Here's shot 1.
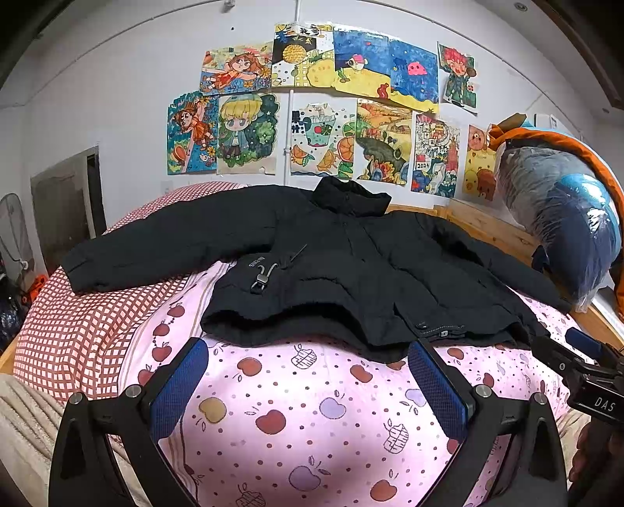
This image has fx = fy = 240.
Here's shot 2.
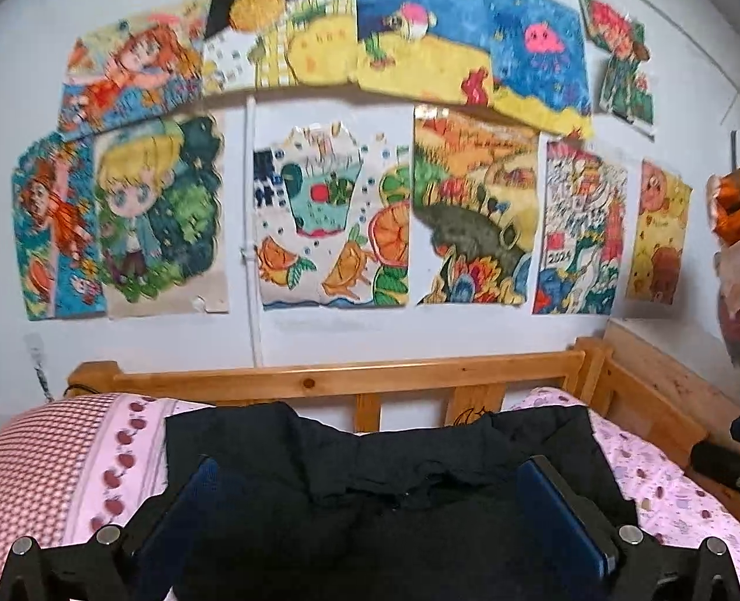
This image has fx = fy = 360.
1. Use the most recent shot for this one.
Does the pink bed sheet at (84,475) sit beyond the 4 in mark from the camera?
Yes
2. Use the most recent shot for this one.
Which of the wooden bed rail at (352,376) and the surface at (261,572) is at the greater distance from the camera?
The wooden bed rail at (352,376)
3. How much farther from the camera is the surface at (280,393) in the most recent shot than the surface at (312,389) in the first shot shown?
17.5 in
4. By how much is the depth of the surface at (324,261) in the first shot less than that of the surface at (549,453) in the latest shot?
5.1 in
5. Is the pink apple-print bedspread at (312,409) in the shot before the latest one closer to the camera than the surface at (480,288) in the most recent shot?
Yes
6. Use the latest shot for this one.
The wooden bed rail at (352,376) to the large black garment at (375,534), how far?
About 14.2 in
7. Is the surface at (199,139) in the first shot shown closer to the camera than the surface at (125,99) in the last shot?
No
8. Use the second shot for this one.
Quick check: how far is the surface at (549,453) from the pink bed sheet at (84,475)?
About 19.7 in
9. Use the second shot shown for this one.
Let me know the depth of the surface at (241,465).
About 11.5 in
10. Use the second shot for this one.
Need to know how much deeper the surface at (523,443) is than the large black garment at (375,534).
About 5.3 in
